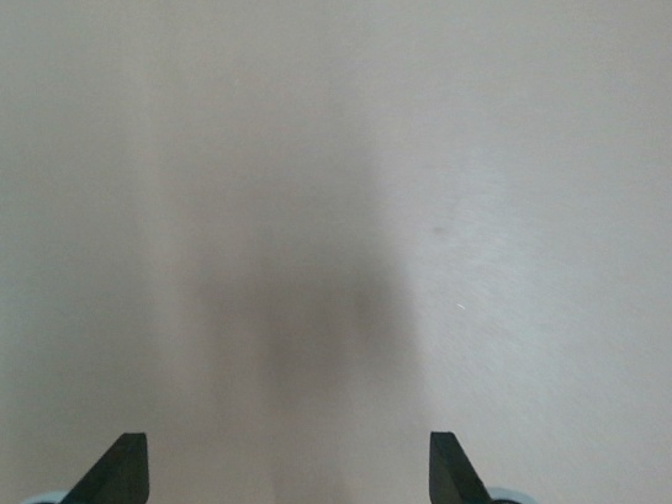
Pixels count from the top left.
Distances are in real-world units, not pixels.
Query: How far apart, point to point, are pixel [201, 201] and pixel [670, 142]?
Result: 27.6 centimetres
Query: How long would a straight line from pixel [623, 0] to pixel [14, 460] be?
Result: 47.7 centimetres
Query: i need the depth for pixel [657, 107]
Result: 27.4 centimetres
Query: Estimate the distance between the camera and pixel [453, 44].
Result: 28.8 centimetres
Query: I want to know how far pixel [623, 0] is from the camera.
Result: 27.8 centimetres
